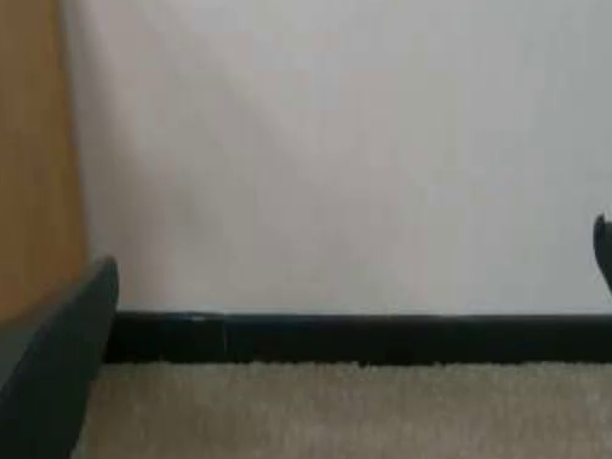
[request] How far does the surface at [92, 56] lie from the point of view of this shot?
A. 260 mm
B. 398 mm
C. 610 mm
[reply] C.
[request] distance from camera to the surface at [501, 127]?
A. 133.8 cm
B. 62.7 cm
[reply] B.
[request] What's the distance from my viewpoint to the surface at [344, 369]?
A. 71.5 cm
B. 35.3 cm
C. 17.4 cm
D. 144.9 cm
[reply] A.
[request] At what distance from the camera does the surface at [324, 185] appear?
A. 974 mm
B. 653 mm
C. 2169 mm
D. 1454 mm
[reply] B.
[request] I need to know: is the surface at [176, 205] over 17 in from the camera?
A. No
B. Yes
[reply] B.
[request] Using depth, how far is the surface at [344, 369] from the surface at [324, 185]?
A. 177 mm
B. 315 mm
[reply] A.
